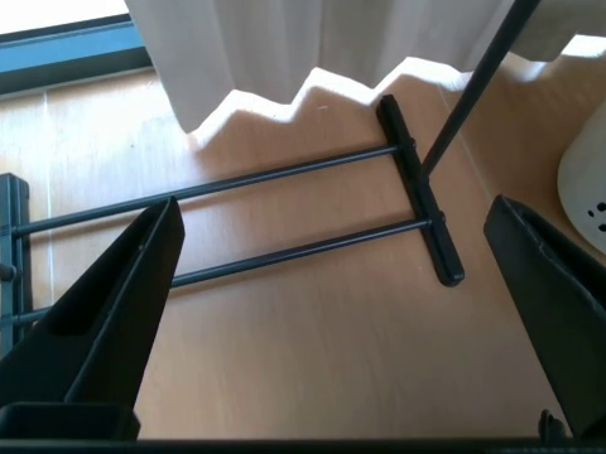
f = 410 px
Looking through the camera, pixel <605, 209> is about six hundred ninety-eight millimetres away.
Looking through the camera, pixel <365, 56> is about eight hundred eighteen millimetres away.
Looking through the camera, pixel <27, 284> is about seven hundred fifty-six millimetres away.
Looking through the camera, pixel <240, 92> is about nine hundred eight millimetres away.
